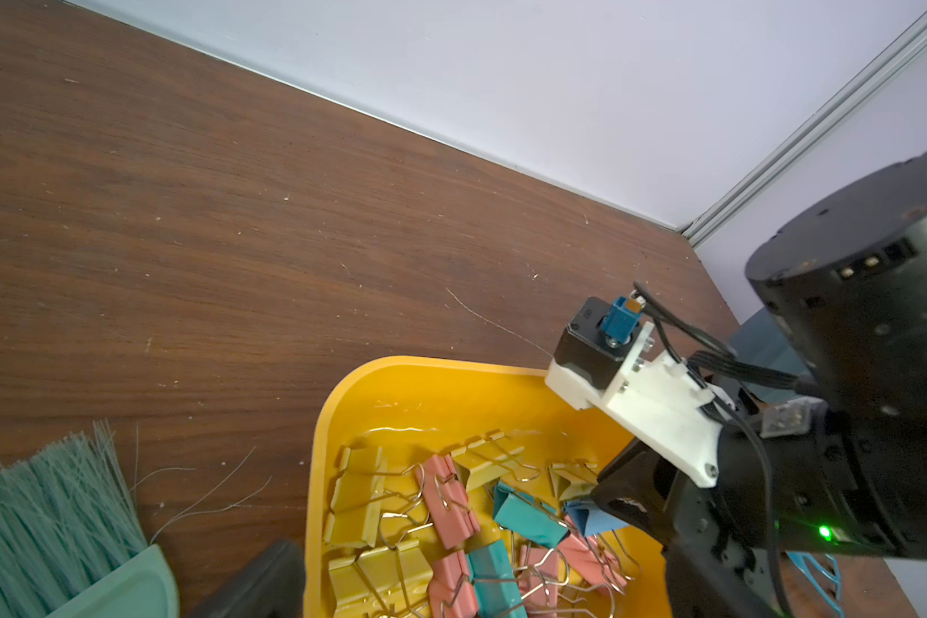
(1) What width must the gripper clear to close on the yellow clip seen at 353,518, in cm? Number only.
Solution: 2.9
